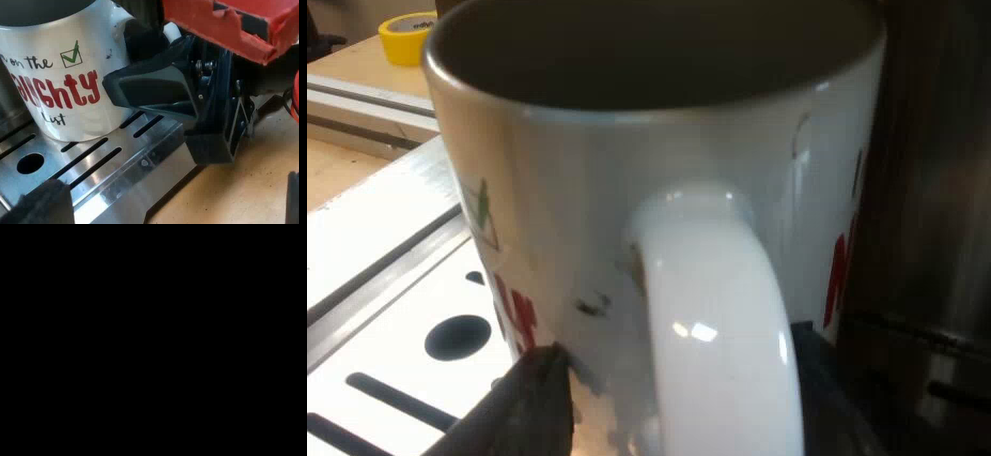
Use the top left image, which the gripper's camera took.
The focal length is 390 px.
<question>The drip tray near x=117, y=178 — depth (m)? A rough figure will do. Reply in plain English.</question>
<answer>Close to 0.25 m.</answer>
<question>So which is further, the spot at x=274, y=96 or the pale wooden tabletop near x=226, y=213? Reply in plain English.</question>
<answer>the spot at x=274, y=96</answer>
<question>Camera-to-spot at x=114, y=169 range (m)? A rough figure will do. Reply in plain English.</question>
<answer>Approximately 0.26 m.</answer>
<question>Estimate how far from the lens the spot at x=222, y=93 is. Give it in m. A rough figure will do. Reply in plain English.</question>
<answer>It's 0.19 m away.</answer>
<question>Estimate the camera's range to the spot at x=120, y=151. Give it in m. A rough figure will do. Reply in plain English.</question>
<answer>That's 0.27 m.</answer>
